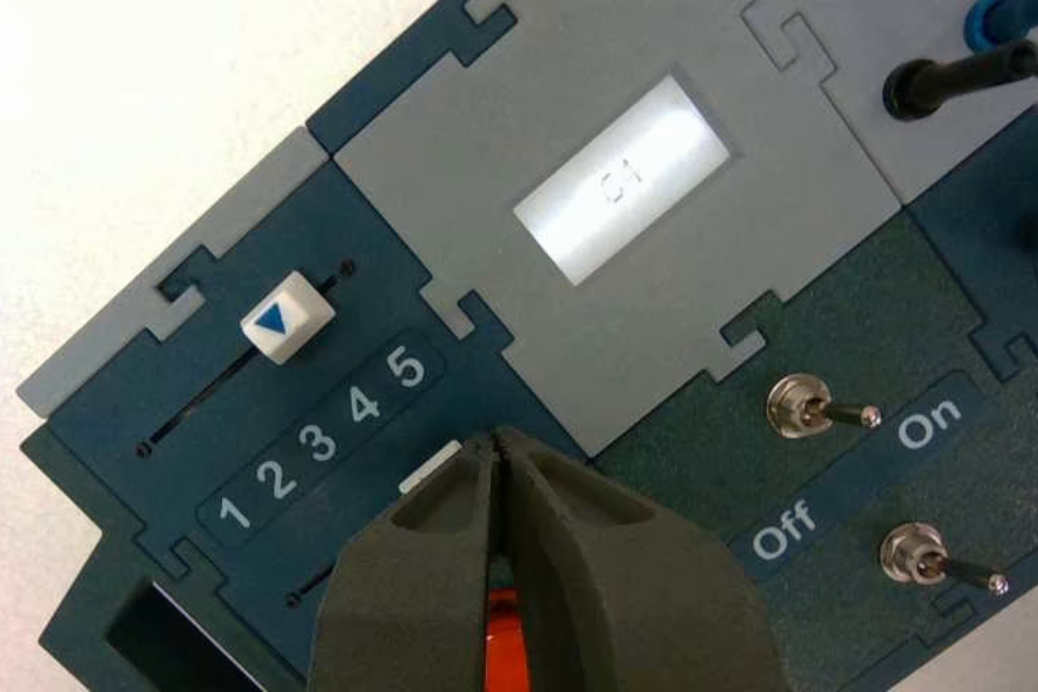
Query: Does the top slider have a width larger than 0.008 metres? (Y/N)
Result: Y
Query: Give me the depth of the top slider. Report lengths in m. Digits only.
Result: 0.141
